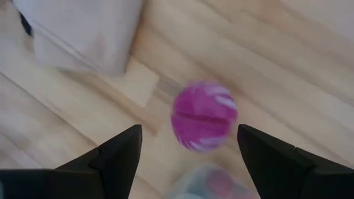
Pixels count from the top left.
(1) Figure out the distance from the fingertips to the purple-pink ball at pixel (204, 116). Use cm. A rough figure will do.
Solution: The distance from the fingertips to the purple-pink ball at pixel (204, 116) is 2 cm.
